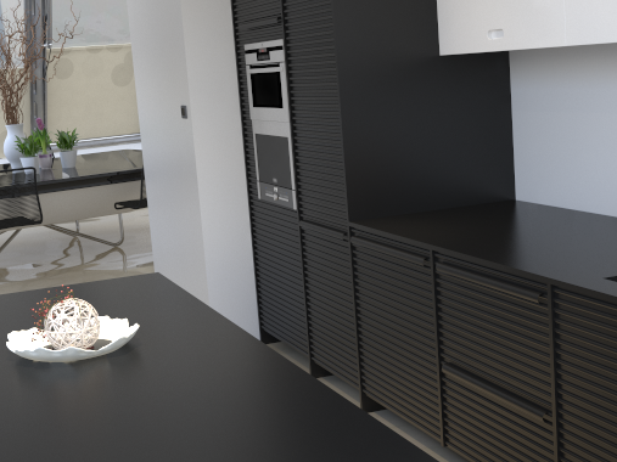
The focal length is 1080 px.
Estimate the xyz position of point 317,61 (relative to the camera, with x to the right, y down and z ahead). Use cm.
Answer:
(4, -74, 472)

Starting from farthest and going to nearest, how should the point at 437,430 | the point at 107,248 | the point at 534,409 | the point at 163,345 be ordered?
the point at 107,248
the point at 437,430
the point at 534,409
the point at 163,345

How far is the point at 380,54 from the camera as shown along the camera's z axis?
4555 millimetres

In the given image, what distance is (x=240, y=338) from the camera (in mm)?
2756

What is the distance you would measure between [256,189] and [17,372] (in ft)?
10.7

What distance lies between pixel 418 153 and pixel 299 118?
636 mm

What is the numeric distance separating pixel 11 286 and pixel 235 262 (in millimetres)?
3113

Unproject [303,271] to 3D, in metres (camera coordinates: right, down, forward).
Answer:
(-0.02, 0.20, 5.22)

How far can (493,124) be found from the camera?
188 inches

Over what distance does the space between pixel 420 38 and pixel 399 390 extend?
1492mm

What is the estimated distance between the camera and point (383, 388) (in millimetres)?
4485

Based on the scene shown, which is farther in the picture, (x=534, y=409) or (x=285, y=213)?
(x=285, y=213)

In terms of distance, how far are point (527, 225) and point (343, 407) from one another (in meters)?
2.17

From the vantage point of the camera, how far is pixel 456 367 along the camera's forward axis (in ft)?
12.6

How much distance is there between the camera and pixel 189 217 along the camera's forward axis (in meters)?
6.10

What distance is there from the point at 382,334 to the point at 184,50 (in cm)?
212

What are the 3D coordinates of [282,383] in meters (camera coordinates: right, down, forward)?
(-0.06, 0.33, 2.34)

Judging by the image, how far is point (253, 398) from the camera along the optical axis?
225 centimetres

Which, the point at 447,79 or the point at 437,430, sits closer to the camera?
the point at 437,430

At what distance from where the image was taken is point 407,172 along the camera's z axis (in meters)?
4.66

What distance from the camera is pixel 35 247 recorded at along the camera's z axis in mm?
10275

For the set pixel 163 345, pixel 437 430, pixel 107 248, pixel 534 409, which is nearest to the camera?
pixel 163 345
